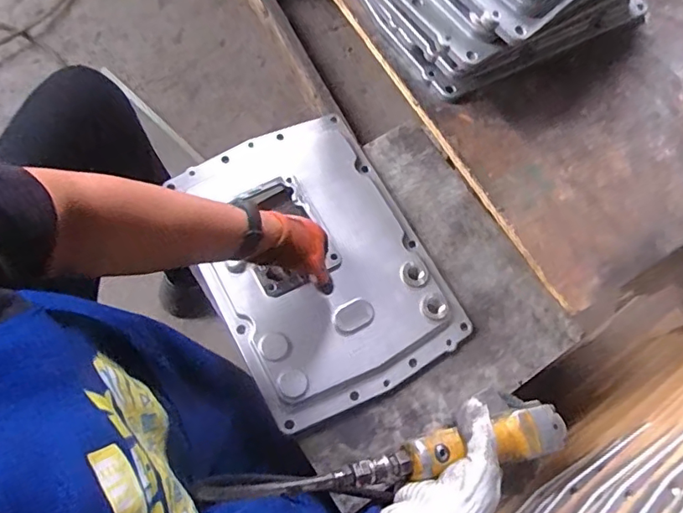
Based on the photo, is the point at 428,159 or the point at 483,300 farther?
the point at 428,159

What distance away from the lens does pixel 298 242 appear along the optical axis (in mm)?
565

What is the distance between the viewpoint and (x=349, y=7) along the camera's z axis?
0.726m

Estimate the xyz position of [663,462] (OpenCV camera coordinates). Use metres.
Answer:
(0.329, 0.211, 0.542)

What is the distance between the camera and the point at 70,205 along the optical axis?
0.389 m

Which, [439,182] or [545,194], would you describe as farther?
[439,182]

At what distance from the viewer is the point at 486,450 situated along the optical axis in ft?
1.488

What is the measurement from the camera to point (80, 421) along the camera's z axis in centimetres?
29.4

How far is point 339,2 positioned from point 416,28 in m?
0.164

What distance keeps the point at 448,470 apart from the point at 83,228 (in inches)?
14.08

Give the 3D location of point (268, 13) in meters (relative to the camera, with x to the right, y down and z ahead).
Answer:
(-0.173, -0.575, 1.263)

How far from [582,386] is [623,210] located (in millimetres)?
439

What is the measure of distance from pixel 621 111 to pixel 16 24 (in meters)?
1.323

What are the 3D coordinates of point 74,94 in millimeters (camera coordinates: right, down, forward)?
(-323, -196, 638)

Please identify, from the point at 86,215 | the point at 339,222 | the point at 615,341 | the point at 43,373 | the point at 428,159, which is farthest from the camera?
the point at 615,341

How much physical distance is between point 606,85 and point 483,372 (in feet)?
1.384

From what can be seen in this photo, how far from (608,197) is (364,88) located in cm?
79.0

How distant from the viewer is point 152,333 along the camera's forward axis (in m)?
0.611

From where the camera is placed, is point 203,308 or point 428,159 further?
point 203,308

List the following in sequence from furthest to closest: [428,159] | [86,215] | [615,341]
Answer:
[615,341]
[428,159]
[86,215]

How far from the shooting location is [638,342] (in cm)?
99.3

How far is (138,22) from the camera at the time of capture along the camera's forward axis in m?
1.274

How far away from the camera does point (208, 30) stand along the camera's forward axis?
4.228 ft
